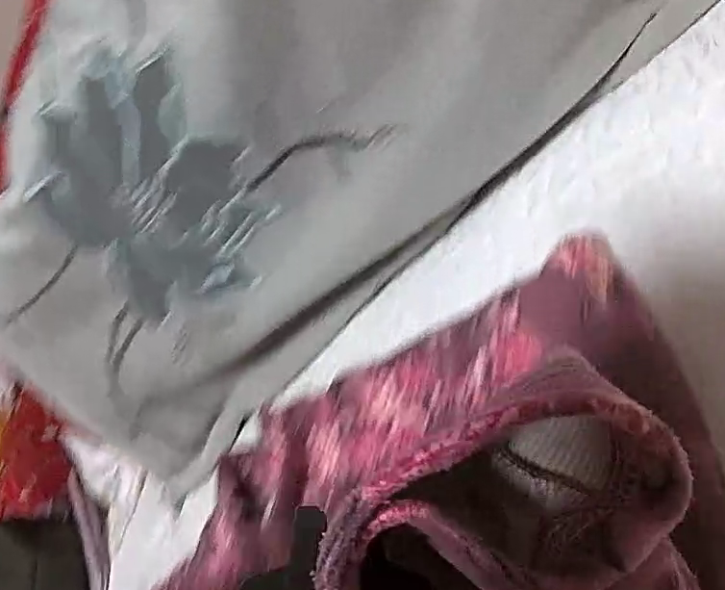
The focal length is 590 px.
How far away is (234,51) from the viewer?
0.826 feet

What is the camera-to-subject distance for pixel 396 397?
266 millimetres

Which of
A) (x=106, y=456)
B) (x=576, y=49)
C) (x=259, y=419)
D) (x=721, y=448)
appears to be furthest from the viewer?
(x=106, y=456)

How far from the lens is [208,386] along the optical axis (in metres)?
0.38

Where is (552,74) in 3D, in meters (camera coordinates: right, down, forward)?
(0.081, -0.095, 0.233)

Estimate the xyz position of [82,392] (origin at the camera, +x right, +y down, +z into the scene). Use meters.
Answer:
(-0.215, 0.071, 0.416)

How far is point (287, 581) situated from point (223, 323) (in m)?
0.27

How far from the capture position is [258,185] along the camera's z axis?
0.29 m

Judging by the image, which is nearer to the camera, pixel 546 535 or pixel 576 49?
pixel 546 535

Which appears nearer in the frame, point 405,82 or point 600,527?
point 600,527

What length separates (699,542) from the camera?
0.14 metres

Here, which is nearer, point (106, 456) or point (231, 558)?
point (231, 558)

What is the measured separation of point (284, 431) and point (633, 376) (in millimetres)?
200

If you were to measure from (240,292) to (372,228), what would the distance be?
9.0 centimetres

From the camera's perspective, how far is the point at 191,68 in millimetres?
262

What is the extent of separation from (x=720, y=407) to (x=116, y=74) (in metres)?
0.31

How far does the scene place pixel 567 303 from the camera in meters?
0.20

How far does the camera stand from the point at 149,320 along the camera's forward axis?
365 millimetres

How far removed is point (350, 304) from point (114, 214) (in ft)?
0.49

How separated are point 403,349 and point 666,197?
5.43 inches

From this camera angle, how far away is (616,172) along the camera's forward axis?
218 mm

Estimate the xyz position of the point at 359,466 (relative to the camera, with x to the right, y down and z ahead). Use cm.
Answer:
(-0.1, 7.9, 26.7)

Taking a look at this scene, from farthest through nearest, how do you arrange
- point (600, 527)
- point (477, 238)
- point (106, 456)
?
point (106, 456) → point (477, 238) → point (600, 527)
